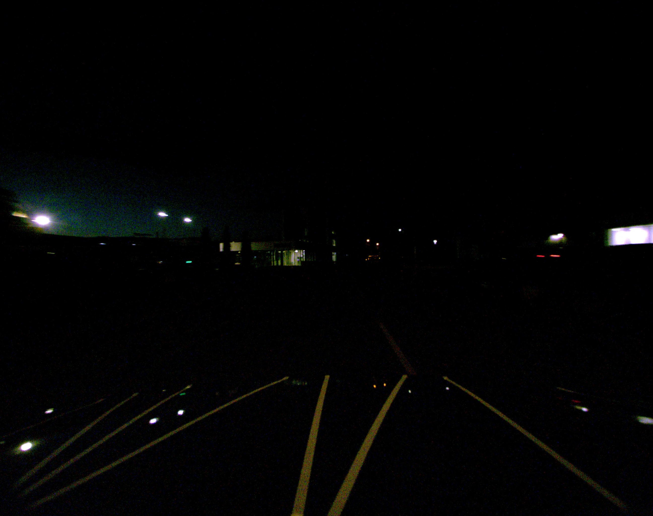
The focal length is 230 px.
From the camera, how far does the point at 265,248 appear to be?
4307 cm

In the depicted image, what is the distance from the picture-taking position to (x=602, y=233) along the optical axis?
2302 centimetres

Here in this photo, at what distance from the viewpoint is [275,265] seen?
45.3 metres

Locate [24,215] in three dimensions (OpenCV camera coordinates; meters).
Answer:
(-21.06, -3.10, 15.91)

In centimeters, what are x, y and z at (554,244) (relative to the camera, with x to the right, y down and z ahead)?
(3172, -221, 3214)

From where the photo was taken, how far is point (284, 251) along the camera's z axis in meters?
47.1

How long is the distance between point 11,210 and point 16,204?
1.15 meters

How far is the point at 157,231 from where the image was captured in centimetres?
6387

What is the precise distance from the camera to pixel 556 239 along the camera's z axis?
32114mm

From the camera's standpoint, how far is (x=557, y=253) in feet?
55.3

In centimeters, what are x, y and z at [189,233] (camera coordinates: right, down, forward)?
(-2163, -421, 3576)

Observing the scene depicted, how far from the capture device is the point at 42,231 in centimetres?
3768

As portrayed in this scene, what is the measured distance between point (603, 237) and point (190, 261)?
40.5 metres

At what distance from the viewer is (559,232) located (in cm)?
3912
